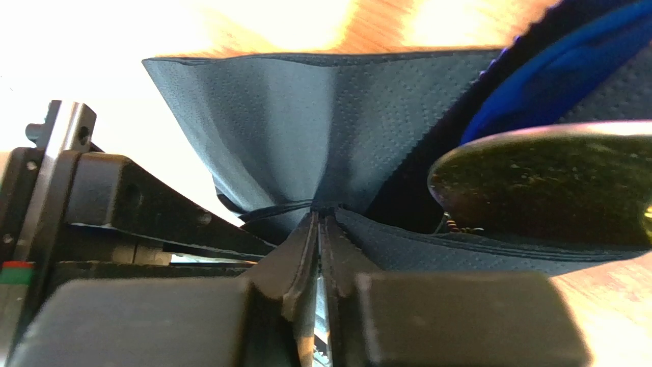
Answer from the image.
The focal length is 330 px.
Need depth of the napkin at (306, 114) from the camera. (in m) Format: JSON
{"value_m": 0.112}

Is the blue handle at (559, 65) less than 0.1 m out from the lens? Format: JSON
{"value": true}

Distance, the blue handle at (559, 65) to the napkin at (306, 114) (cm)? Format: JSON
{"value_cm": 7.1}

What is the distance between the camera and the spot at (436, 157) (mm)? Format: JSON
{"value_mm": 90}

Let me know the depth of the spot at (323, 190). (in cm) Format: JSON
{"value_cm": 13.6}

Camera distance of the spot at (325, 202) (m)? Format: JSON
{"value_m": 0.141}

